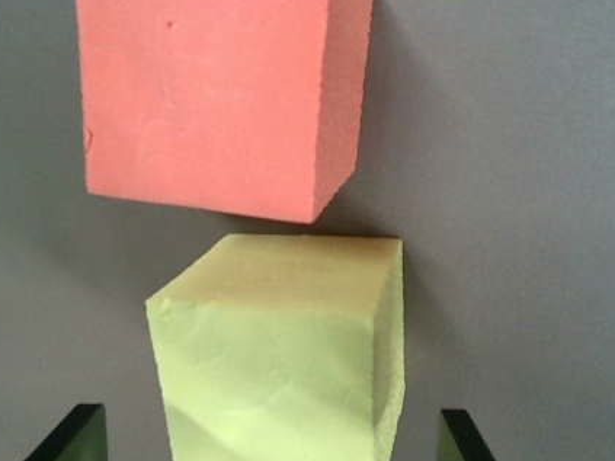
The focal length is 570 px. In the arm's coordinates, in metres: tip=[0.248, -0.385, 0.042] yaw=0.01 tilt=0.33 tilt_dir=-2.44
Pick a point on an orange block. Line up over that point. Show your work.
Orange block: at (218, 80)
Going straight down, the gripper lands at: (273, 437)
Offset right in the image ≈ -0.006 m
Offset up in the image ≈ 0.101 m
Image right, in the arm's axes = (cos(yaw), sin(yaw)) = (cos(0.01), sin(0.01)) = (1.000, 0.010)
Image up, in the arm's axes = (-sin(yaw), cos(yaw)) = (-0.010, 1.000)
Move = offset right × image right + offset up × image up = -0.006 × (1.000, 0.010) + 0.101 × (-0.010, 1.000) = (-0.007, 0.101) m
Target = tip + move = (0.248, -0.385) + (-0.007, 0.101) = (0.241, -0.284) m
Distance to move = √((-0.007)² + 0.101²) = 0.101 m
Lined up already (within 0.02 m)? 0.101 ≥ 0.02, so no
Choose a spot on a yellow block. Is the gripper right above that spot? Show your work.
Yellow block: at (276, 362)
Going straight down, the gripper lands at: (273, 437)
Offset right in the image ≈ 0.005 m
Offset up in the image ≈ 0.032 m
Image right, in the arm's axes = (cos(yaw), sin(yaw)) = (cos(0.01), sin(0.01)) = (1.000, 0.010)
Image up, in the arm's axes = (-sin(yaw), cos(yaw)) = (-0.010, 1.000)
Move = offset right × image right + offset up × image up = 0.005 × (1.000, 0.010) + 0.032 × (-0.010, 1.000) = (0.005, 0.032) m
Target = tip + move = (0.248, -0.385) + (0.005, 0.032) = (0.253, -0.353) m
Distance to move = √(0.005² + 0.032²) = 0.032 m
Lined up (within 0.02 m)? 0.032 ≥ 0.02, so no
